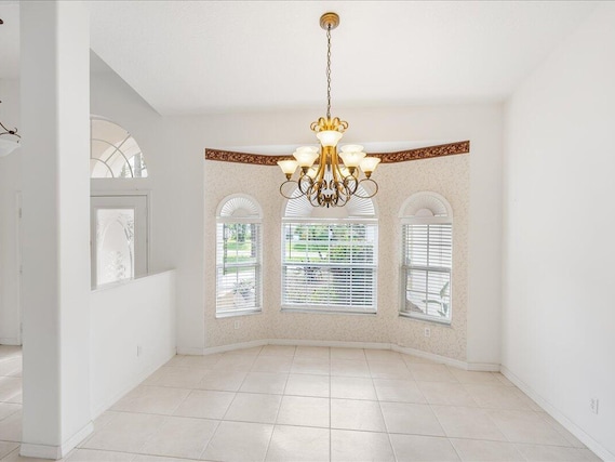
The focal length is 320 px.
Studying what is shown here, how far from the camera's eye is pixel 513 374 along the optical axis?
3482mm

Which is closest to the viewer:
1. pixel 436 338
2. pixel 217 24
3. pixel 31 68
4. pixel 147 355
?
pixel 31 68

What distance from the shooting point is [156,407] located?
2.80 metres

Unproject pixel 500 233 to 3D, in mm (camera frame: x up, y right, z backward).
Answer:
(-25, 2197, -3751)

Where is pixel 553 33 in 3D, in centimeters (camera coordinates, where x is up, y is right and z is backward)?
(162, 201, -271)

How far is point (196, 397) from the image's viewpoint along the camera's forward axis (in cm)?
298

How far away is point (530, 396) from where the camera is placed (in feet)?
10.4

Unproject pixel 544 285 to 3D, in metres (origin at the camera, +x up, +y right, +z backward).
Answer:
(-0.49, 2.12, -2.98)

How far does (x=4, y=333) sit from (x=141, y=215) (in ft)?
8.36

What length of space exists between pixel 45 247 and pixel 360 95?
3277mm

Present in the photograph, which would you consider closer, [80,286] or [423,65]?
[80,286]

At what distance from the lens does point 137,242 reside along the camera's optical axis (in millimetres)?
4082

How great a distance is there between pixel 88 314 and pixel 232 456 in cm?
151

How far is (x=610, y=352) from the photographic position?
89.1 inches

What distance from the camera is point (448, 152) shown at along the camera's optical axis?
392 cm

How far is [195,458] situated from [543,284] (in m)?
3.21

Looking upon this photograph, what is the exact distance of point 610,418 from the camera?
2.27 m

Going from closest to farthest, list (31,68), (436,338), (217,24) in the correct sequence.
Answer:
(31,68), (217,24), (436,338)

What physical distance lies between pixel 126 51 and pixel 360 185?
3.08m

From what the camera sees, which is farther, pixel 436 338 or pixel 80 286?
pixel 436 338

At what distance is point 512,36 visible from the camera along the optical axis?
2810 mm

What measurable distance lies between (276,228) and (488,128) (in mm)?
2851
